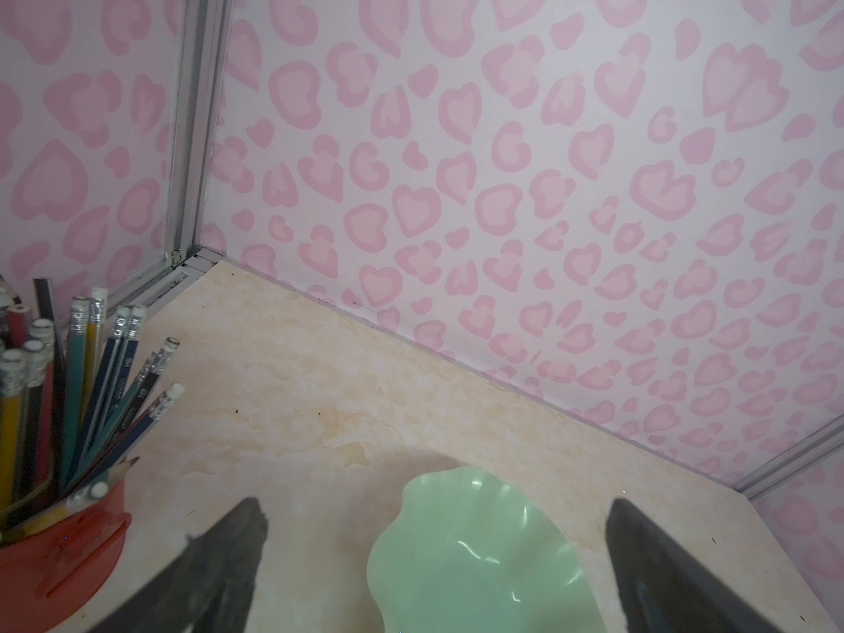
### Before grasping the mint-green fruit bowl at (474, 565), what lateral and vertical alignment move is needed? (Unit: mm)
45 mm right, 283 mm down

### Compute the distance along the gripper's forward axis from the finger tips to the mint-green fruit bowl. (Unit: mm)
approximately 152 mm

